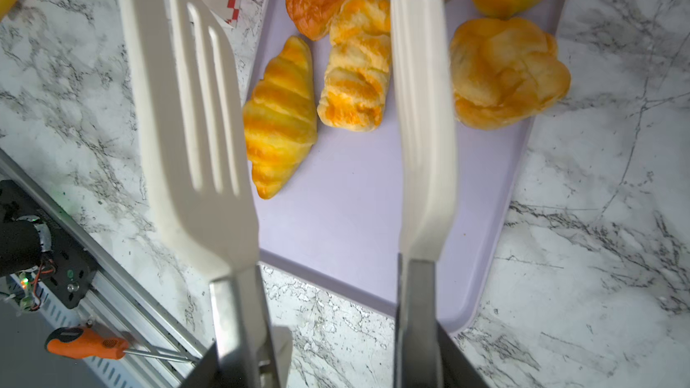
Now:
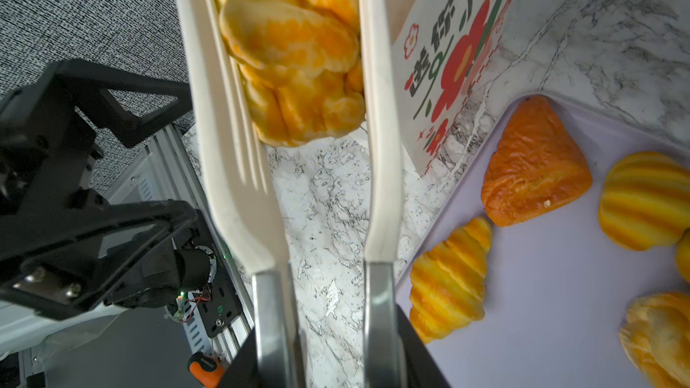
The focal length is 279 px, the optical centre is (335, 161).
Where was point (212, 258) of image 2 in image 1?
[40, 224]
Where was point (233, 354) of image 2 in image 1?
[104, 312]
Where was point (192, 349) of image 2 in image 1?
[55, 328]
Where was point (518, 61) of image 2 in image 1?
out of view
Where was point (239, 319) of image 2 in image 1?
[99, 275]
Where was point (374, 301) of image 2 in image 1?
moved
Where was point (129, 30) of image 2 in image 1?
out of view
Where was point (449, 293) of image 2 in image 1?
[265, 123]
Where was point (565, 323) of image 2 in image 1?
[396, 111]
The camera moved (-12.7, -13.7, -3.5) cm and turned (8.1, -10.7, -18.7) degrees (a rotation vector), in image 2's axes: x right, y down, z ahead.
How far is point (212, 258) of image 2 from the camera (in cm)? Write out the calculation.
Same point in image 1: (40, 224)
Lens distortion: small
Without the rotation = (40, 224) rotated by (-8.1, 10.7, 18.7) degrees = (120, 175)
Disparity in x = 120 - 212 = -92 px
Pixels from centre = 120 - 335 = -215 px
Depth = (focal length * move right - pixels from centre * move ahead) / disparity = (279 * (-12.7) - (-215) * (-3.5)) / (-92) = (-3543.3 - 752.5) / (-92) = -4295.8 / (-92) = 46.7 cm
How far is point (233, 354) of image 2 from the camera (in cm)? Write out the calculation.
Same point in image 1: (104, 312)
Lens distortion: small, but non-square pixels can throw off triangulation
Depth by eye: about 43.0 cm
